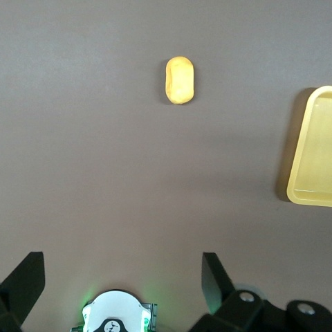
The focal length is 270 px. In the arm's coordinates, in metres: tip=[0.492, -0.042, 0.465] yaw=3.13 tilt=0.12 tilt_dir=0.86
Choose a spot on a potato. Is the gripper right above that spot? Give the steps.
Potato: at (180, 81)
Spot straight below the gripper: (151, 160)
Gap right in the image ≈ 0.061 m
Gap up in the image ≈ 0.165 m
Image right, in the arm's axes = (cos(yaw), sin(yaw)) = (cos(3.13), sin(3.13)) = (-1.000, 0.012)
Image up, in the arm's axes = (-sin(yaw), cos(yaw)) = (-0.012, -1.000)
Move = gap right × image right + gap up × image up = 0.061 × (-1.000, 0.012) + 0.165 × (-0.012, -1.000) = (-0.063, -0.164) m
New position = tip + move = (0.492, -0.042) + (-0.063, -0.164) = (0.429, -0.206) m
Distance to move = √((-0.063)² + (-0.164)²) = 0.176 m
Lined up (within 0.02 m)? 0.176 ≥ 0.02, so no
